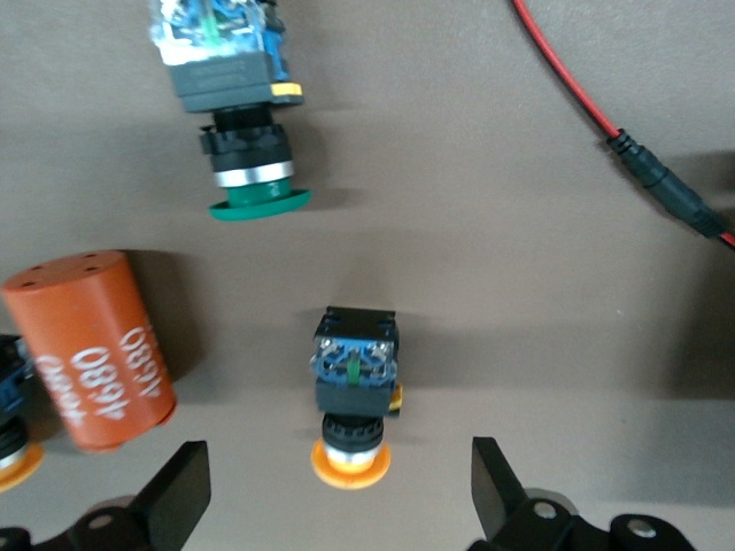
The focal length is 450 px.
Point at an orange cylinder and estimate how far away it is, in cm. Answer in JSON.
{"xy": [77, 310], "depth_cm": 17.4}
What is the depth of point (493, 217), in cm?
18.5
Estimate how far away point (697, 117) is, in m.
0.16
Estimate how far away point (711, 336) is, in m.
0.20
